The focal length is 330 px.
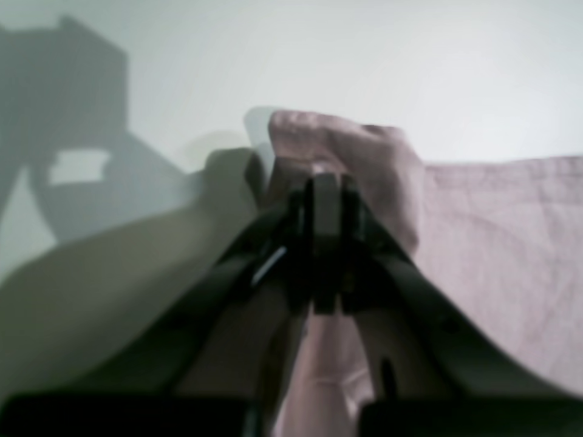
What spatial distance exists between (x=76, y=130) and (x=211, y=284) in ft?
0.32

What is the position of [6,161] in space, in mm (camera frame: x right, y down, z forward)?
(-101, -20, 126)

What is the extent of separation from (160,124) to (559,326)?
0.24m

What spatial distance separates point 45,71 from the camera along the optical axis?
0.428 ft

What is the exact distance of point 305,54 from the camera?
15.5 cm

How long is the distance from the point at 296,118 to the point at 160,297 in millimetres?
89

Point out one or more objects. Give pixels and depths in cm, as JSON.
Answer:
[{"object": "T-shirt", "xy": [565, 255], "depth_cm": 18.7}]

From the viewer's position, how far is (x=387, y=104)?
16.5 cm

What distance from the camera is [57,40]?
13.2cm

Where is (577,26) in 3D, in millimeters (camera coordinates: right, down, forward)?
(192, -130, 203)

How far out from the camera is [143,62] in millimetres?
138

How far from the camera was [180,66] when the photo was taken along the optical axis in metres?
0.14

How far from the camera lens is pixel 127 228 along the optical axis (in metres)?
0.13

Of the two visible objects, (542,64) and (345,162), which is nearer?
(345,162)

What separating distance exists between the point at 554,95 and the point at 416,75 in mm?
103

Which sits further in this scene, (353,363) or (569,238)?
(569,238)

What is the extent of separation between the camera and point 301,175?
0.13m

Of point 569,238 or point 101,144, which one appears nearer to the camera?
point 101,144
